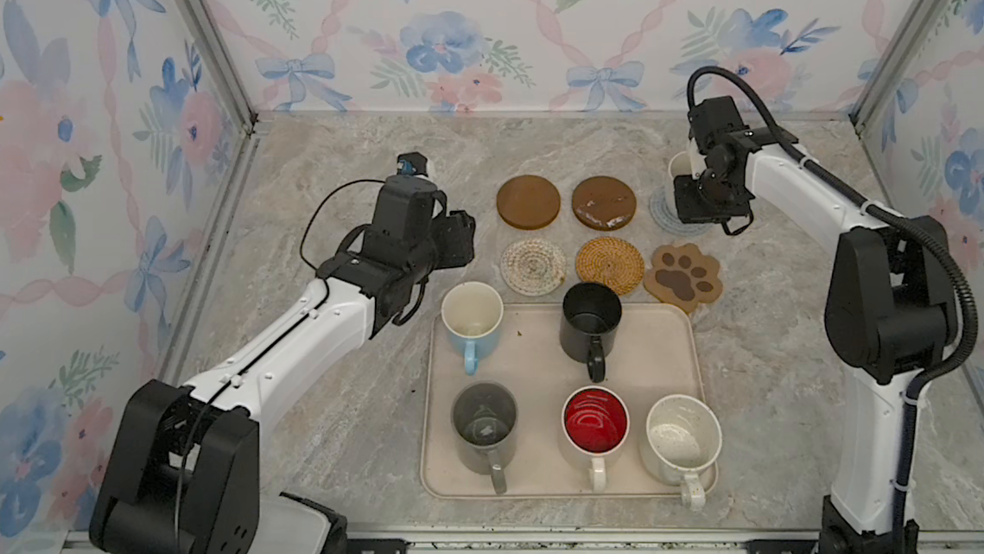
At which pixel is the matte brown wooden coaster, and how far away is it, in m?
(527, 200), 1.103 m
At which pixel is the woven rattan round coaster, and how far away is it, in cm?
(615, 263), 102.7 cm
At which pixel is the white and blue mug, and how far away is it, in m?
(472, 312), 0.879 m
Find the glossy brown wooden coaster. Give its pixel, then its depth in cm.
(602, 203), 109.6 cm
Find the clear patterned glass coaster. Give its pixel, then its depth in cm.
(533, 266), 101.4 cm
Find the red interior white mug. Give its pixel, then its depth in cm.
(596, 419), 85.3 cm
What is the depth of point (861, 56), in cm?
116.2
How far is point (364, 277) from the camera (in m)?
0.621
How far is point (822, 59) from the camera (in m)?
1.168
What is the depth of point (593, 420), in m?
0.854
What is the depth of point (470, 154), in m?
1.173
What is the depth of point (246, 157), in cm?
119.9
